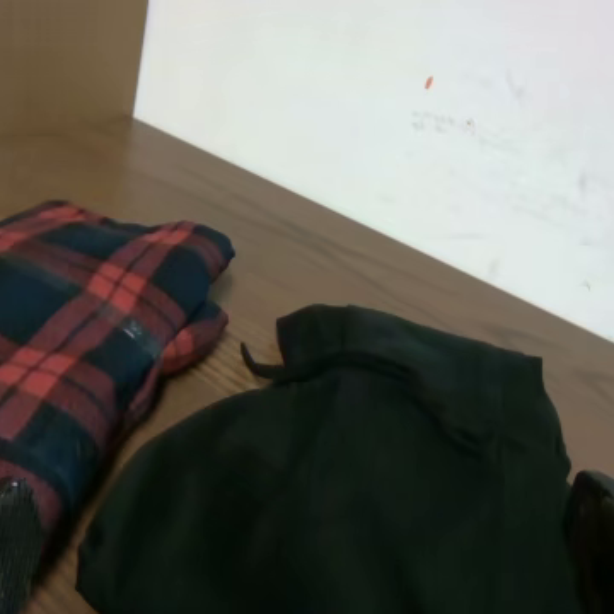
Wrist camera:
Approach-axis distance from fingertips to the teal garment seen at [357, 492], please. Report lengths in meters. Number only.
0.118
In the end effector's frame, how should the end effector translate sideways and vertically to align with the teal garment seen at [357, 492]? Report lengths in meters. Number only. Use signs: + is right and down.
0.031, 0.113
